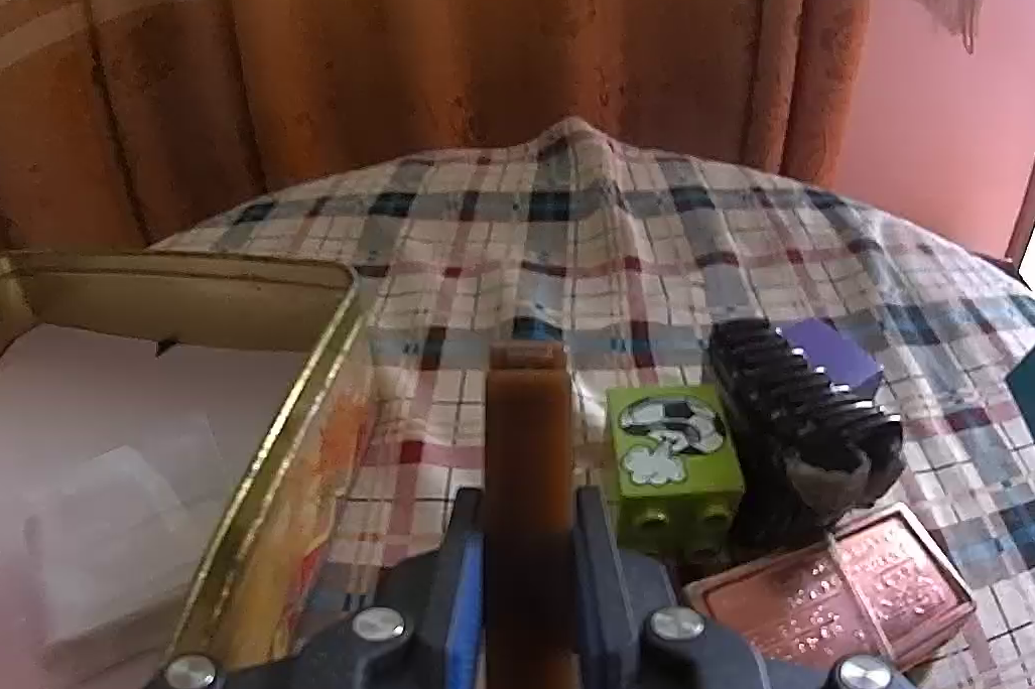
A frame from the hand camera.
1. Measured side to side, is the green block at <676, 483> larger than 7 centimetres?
no
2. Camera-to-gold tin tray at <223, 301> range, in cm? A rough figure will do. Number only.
20
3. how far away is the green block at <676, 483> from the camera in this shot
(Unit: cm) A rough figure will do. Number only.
14
